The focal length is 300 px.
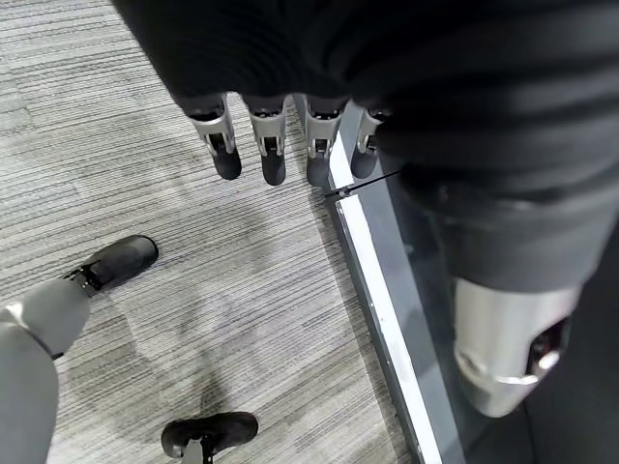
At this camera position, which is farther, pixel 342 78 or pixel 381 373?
pixel 381 373

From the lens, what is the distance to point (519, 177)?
0.156 ft

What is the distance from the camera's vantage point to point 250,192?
0.599 meters

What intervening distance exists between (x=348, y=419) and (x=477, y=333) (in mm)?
755

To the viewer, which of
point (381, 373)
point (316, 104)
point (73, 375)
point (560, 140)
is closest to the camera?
point (560, 140)

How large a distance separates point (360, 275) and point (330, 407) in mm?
315

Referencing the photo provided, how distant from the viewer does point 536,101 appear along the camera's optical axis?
0.042m

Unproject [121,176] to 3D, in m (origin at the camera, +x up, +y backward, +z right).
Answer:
(0.125, -0.519, -0.333)

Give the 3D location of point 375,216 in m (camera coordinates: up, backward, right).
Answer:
(0.060, -0.541, 0.106)

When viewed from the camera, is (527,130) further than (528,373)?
No

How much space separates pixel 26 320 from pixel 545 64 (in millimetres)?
399

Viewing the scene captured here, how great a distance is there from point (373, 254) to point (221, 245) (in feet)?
0.978

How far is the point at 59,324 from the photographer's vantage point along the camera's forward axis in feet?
1.055

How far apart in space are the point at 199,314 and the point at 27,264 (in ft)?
0.901

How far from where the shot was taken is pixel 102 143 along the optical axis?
0.507m

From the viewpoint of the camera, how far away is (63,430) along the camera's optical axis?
508mm

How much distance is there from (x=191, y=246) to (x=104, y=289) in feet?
0.492

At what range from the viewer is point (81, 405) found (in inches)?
20.33

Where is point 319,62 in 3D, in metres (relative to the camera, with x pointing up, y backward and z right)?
(0.038, -0.062, 0.001)

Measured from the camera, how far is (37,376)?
24.4cm

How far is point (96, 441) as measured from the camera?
52.7cm

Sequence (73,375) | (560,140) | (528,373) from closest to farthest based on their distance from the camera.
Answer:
(560,140) → (528,373) → (73,375)

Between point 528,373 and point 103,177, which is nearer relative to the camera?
point 528,373
